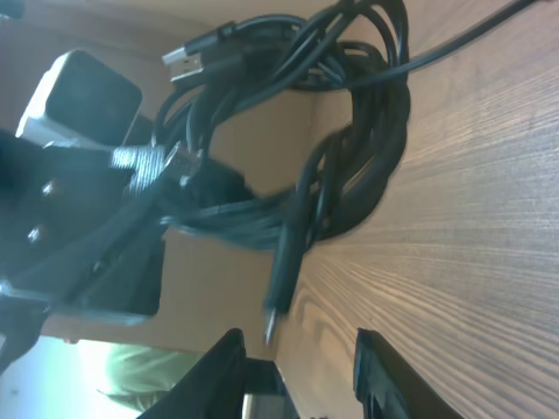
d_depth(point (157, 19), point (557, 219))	27.7 in
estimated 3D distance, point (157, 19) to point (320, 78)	36.5 in
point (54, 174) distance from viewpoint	6.3 in
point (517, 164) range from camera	9.7 in
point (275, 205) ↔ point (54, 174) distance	3.8 in
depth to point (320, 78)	5.4 in
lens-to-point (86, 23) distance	35.9 in
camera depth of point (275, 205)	4.9 in
